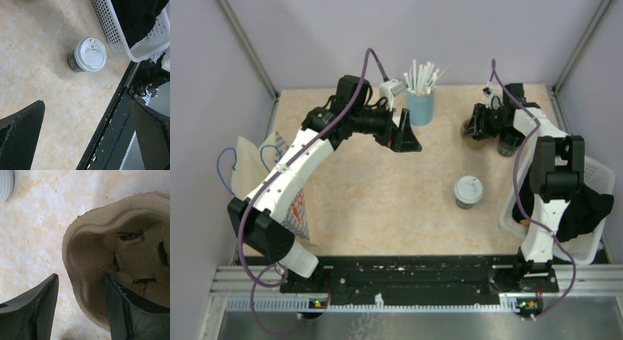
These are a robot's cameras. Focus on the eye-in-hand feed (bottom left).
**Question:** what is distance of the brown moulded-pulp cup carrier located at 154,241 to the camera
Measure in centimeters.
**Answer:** about 12.4 cm

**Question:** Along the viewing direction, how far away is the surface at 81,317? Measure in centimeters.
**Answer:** about 25.8 cm

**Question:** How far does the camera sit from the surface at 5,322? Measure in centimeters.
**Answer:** about 4.9 cm

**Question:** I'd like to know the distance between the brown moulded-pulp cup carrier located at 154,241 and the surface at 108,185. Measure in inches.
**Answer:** about 3.8 in

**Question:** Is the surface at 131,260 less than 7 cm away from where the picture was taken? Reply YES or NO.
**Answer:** NO

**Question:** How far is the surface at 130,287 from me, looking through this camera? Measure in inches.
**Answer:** about 5.7 in

